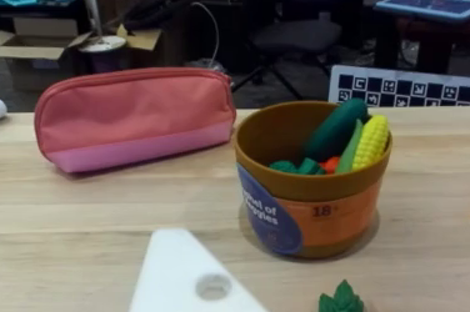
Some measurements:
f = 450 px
### Depth-wise, which is further back, the orange-brown bucket or the pink pouch?
The pink pouch

### Before the grasp: does the pink pouch fit within a 25 cm grip aperture?
Yes

### how far is the pink pouch seen at (128, 117) from the small dark-green vegetable seen at (341, 308) in real life
Report lengths in cm. Roughly is fine.
35 cm

### The pink pouch length (cm)? Roughly is fine.
24 cm

